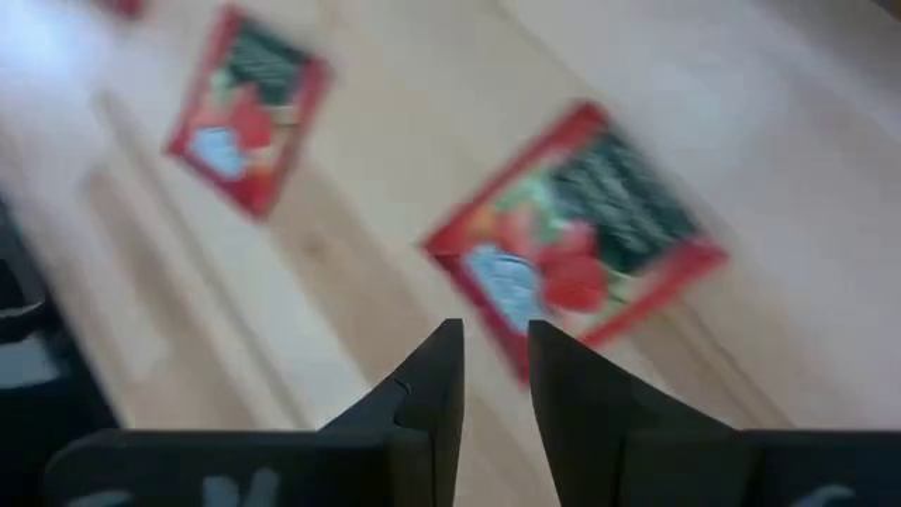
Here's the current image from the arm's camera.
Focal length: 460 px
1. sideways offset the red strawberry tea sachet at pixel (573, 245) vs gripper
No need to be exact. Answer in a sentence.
The side offset from the fingertips to the red strawberry tea sachet at pixel (573, 245) works out to 1 in to the right.
